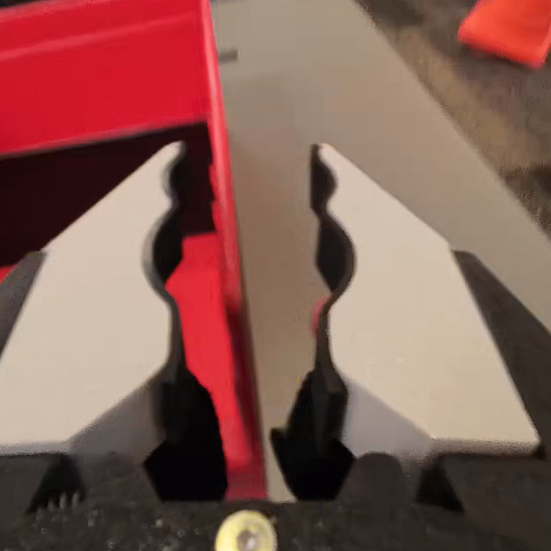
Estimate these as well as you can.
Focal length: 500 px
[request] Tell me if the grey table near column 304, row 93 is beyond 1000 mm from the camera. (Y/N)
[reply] N
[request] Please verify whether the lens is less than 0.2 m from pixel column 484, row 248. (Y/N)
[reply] N
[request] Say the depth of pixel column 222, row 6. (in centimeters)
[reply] ~54.5 cm
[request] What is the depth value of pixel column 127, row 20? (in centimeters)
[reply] ~31.1 cm
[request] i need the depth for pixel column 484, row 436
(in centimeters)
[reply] ~6.8 cm
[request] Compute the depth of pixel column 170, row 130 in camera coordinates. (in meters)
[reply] ~0.225 m
